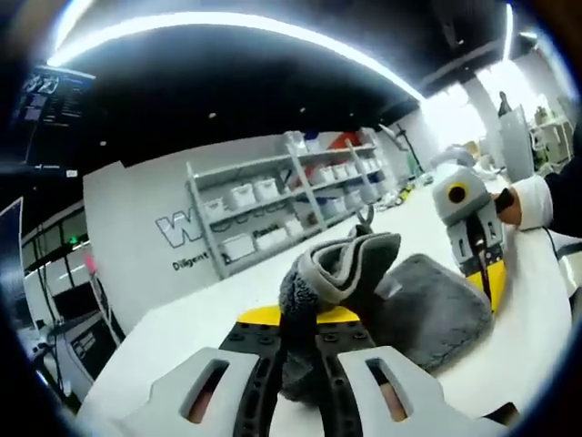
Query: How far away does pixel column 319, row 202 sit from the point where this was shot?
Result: 143.7 inches.
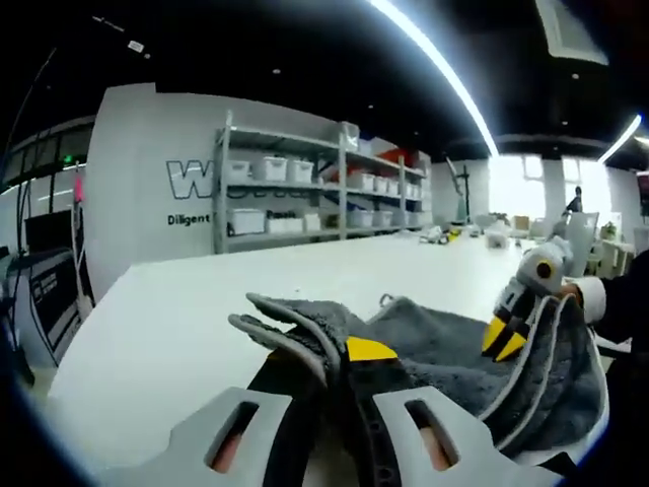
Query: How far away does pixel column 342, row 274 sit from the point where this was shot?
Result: 23.3 inches.
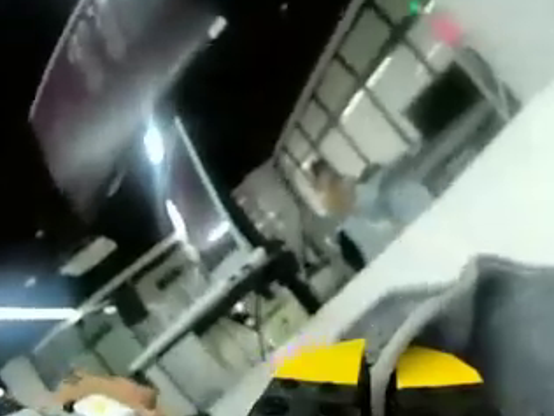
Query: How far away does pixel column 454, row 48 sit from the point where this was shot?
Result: 88.0 inches.
